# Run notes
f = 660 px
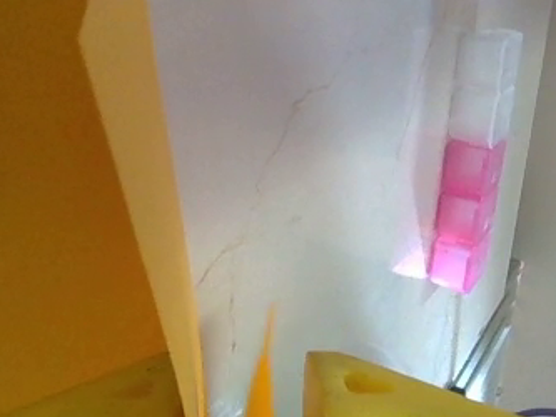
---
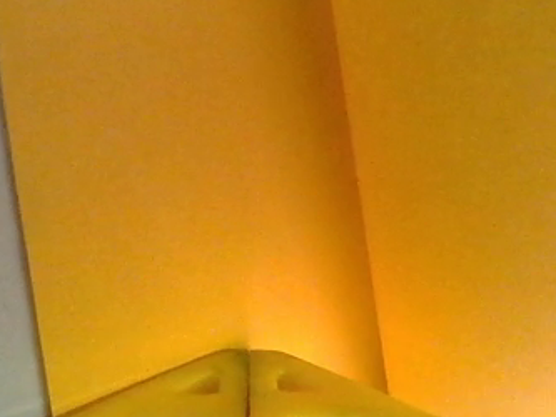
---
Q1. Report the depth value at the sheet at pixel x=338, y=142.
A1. Around 0.090 m.

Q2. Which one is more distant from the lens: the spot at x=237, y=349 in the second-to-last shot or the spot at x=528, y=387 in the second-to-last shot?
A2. The spot at x=528, y=387 in the second-to-last shot.

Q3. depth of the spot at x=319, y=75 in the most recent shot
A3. Around 0.082 m.

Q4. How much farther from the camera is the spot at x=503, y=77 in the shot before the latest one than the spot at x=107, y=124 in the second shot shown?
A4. 0.273 m.

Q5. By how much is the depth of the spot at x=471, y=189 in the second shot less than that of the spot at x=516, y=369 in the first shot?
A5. 0.658 m.

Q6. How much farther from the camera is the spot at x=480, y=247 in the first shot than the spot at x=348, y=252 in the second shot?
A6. 0.278 m.

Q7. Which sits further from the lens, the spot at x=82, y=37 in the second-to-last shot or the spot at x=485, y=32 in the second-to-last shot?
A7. The spot at x=485, y=32 in the second-to-last shot.

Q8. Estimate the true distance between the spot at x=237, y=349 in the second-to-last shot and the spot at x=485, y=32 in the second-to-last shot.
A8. Around 0.223 m.

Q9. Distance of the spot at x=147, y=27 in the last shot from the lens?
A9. Around 0.063 m.

